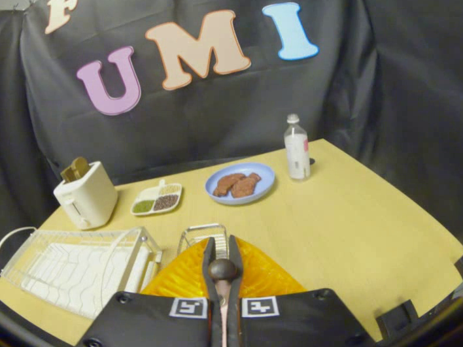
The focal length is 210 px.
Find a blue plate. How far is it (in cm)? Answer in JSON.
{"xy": [243, 168], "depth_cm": 67.4}
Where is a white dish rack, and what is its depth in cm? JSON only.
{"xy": [72, 267], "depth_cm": 36.7}
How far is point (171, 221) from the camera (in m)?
0.530
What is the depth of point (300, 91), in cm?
79.8
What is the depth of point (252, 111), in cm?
84.3
